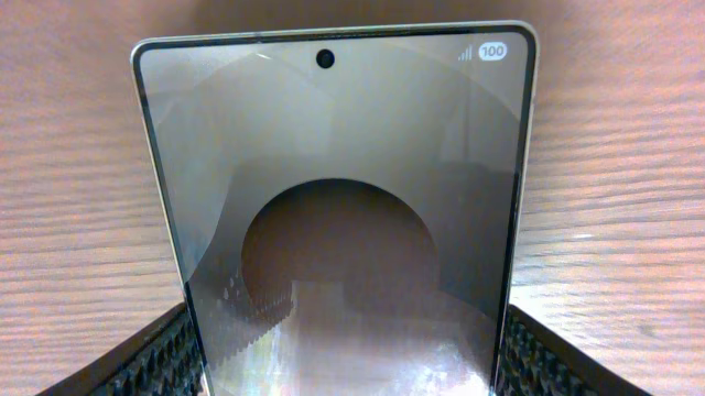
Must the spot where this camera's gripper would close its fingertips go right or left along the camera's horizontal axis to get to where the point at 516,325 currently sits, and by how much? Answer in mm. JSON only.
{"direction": "right", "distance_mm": 41}

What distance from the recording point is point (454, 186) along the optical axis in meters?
0.08

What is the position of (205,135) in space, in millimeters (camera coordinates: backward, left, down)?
(-76, 32, -13)

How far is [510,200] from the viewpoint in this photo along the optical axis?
79 millimetres

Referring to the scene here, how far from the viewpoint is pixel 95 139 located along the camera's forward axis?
97 millimetres

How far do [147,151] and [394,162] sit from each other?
69mm

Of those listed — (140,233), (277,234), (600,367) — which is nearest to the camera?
(600,367)

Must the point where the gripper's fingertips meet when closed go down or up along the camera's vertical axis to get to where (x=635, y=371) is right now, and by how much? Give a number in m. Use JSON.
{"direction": "down", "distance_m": 0.022}

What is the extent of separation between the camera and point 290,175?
0.259 feet

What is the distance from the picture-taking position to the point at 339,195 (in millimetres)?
81

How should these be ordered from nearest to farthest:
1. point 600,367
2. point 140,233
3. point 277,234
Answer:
1. point 600,367
2. point 277,234
3. point 140,233

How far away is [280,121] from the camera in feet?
0.24

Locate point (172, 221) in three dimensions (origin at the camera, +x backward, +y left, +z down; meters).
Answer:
(-0.084, 0.043, 0.005)

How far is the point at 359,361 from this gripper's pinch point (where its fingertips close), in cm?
1.1

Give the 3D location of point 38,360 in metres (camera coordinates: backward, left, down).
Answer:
(-0.120, 0.108, 0.055)

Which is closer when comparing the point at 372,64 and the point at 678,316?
the point at 372,64

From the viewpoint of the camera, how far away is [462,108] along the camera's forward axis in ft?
0.24

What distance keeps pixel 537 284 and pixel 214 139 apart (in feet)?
0.32

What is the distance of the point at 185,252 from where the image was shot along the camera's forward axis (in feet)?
0.28

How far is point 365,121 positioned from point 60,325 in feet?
0.40

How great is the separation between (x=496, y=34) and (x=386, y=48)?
0.84 inches

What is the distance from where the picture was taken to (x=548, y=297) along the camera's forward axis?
0.11 metres

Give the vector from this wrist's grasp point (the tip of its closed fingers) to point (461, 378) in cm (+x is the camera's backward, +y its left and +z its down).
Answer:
(-0.1, -3.0, 1.5)

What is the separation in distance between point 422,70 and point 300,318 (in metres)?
0.07

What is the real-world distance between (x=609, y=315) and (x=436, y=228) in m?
0.07

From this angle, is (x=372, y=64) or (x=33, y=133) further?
(x=33, y=133)
